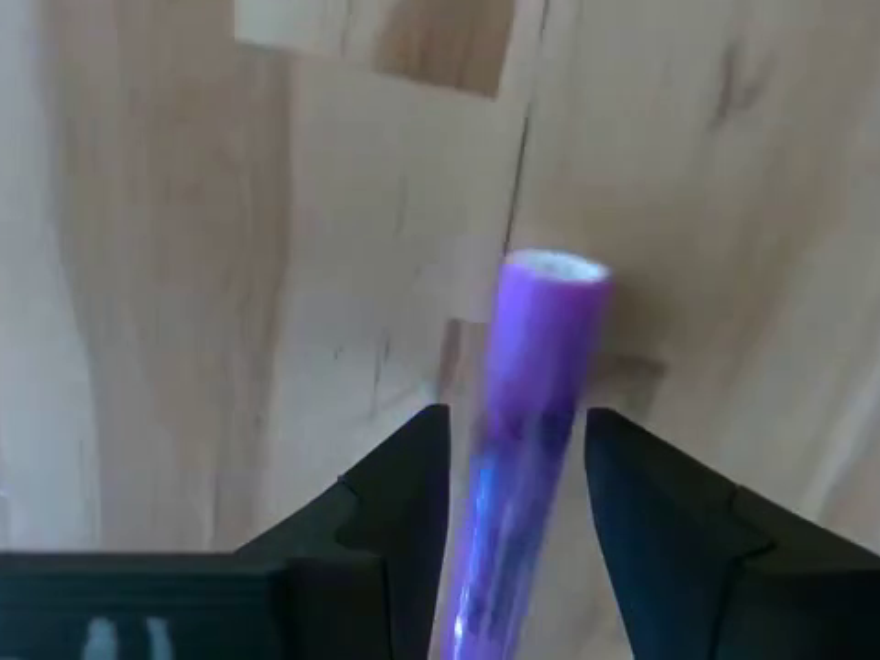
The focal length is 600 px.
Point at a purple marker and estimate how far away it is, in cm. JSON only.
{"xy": [538, 349], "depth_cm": 10.5}
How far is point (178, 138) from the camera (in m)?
0.101
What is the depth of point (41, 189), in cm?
10.5
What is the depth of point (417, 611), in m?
0.076
